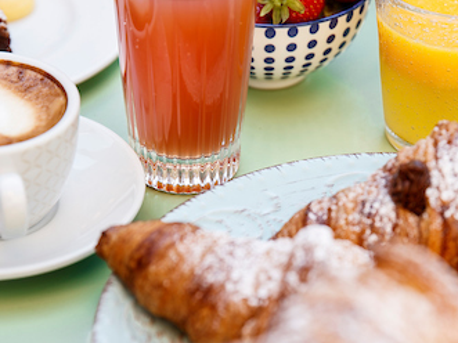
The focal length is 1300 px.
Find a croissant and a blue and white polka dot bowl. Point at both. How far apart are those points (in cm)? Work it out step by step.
Croissant: pixel (242, 278), depth ≈ 46.6 cm
Blue and white polka dot bowl: pixel (302, 46), depth ≈ 60.6 cm
Difference across the image ≈ 11.1 cm
Depth difference = 60.6 − 46.6 = 14.0 cm
Straight-line distance = √(difference across the image² + depth difference²) = √(11.1² + 14.0²) = 17.9 cm
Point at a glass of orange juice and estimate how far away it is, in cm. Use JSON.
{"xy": [186, 32], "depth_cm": 54.3}
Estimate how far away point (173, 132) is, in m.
0.571
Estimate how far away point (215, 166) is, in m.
0.585
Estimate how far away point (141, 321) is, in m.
0.481
